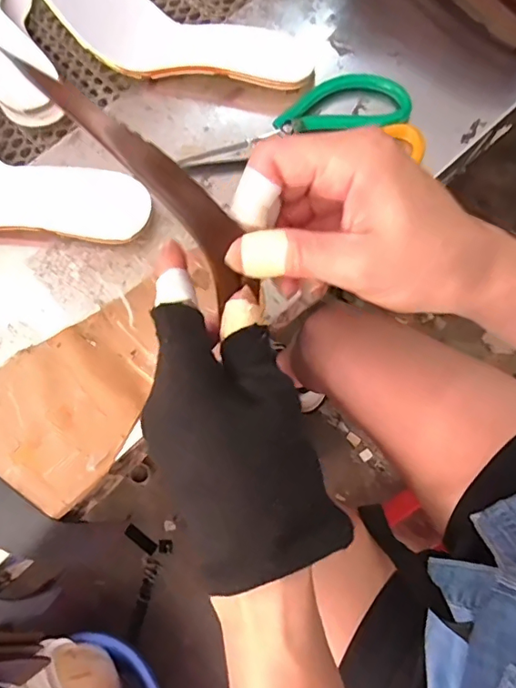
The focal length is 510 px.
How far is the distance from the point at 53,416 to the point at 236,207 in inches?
8.36

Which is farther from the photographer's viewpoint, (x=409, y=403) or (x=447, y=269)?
(x=409, y=403)

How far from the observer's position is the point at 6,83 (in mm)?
423

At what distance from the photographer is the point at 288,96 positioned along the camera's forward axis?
0.41 metres

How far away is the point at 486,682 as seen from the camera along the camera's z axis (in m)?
0.26

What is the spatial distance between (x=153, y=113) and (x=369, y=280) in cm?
29.3

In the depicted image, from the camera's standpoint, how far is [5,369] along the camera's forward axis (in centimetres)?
35.5

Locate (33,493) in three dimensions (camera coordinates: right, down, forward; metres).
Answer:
(-0.146, 0.097, 0.329)

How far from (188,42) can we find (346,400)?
36.1 centimetres

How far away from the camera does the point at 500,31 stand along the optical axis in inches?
16.35

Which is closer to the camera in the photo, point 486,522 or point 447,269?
point 447,269

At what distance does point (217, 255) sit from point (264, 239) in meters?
0.02

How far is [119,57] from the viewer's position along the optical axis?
411 mm

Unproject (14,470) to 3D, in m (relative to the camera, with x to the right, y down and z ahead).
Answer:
(-0.161, 0.084, 0.335)

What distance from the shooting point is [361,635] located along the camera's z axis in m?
0.41

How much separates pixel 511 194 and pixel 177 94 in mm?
1098

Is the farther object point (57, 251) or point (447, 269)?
point (57, 251)

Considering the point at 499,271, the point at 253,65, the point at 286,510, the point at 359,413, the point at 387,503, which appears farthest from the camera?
the point at 387,503

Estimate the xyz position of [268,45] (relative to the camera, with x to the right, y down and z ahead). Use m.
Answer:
(0.009, -0.249, 0.425)

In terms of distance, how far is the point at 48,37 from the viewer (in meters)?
0.49

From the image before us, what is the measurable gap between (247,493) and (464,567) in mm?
249

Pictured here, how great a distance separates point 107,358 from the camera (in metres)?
0.35

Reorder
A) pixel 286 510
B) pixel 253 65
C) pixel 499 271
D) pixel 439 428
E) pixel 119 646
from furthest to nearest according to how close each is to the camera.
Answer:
1. pixel 119 646
2. pixel 439 428
3. pixel 253 65
4. pixel 499 271
5. pixel 286 510
